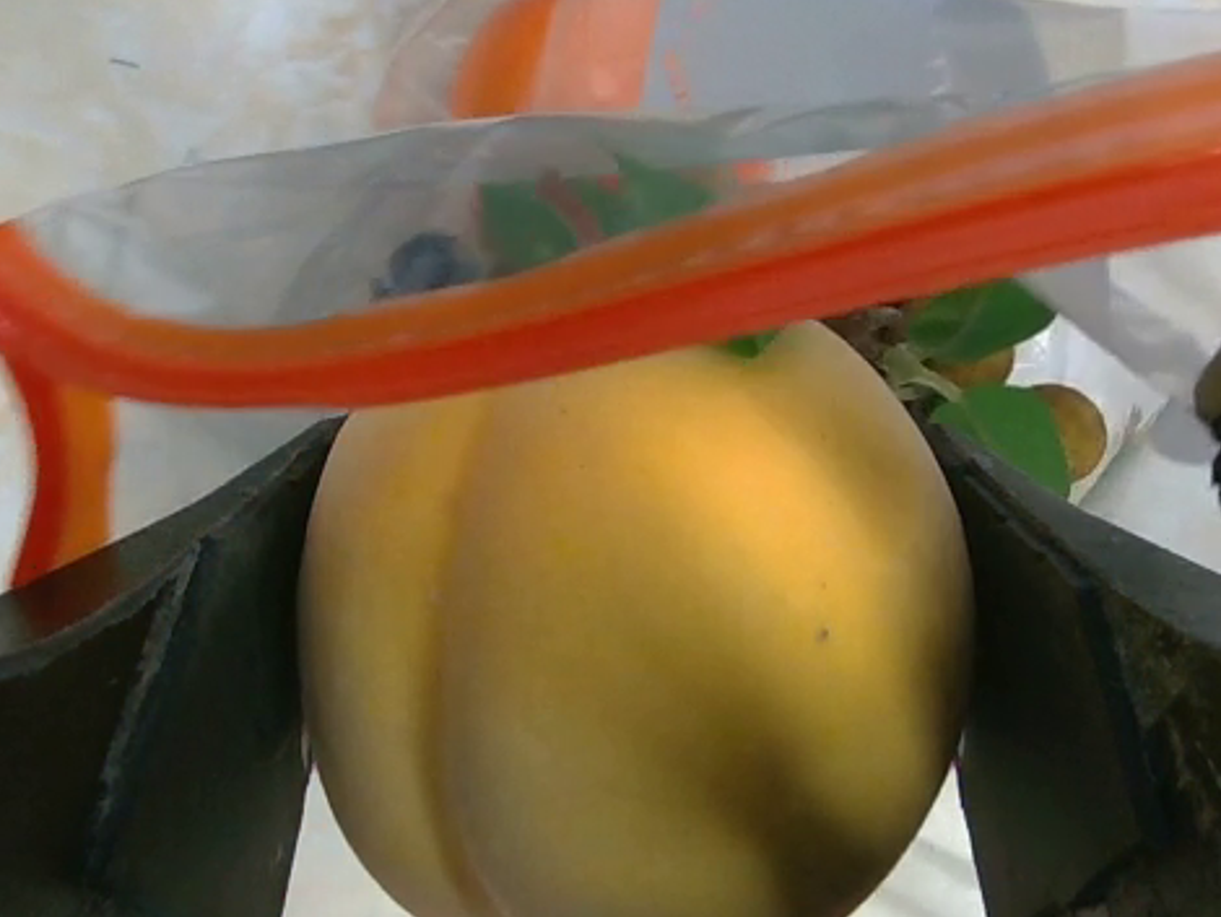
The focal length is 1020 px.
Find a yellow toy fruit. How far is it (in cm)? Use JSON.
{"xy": [635, 635], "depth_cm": 9.0}
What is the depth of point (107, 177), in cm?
26.4
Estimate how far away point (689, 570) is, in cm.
9.0
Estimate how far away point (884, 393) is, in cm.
11.2
